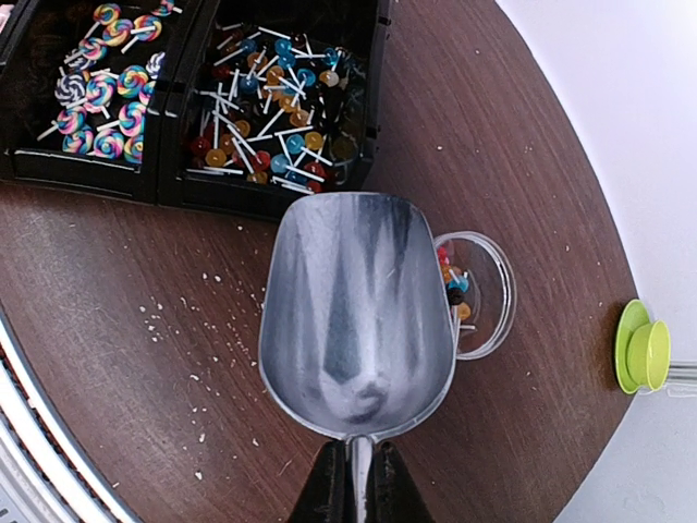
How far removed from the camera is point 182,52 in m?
0.169

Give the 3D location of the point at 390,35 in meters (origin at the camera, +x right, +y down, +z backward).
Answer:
(0.040, -0.247, -0.356)

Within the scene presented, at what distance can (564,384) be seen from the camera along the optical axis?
0.400m

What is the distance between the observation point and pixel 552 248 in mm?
414

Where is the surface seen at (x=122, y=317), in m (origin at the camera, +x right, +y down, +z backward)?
(-0.167, 0.042, -0.228)

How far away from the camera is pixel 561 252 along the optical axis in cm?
42.1

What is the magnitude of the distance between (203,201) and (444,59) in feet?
1.077

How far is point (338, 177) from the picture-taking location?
0.239 m

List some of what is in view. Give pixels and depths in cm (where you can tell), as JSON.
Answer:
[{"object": "black tray", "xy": [99, 173], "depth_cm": 18.5}, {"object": "clear jar", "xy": [498, 288]}, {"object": "empty scoop", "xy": [358, 316], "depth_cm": 12.1}]

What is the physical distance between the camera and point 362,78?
0.722 ft

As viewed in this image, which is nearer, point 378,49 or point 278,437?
point 378,49

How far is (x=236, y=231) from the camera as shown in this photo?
10.62 inches

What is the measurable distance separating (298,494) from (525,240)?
0.350 metres

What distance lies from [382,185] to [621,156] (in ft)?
1.358

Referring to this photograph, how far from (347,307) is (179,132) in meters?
0.134

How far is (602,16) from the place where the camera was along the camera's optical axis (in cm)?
35.9

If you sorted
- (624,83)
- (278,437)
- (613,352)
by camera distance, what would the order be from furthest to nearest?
(613,352)
(624,83)
(278,437)
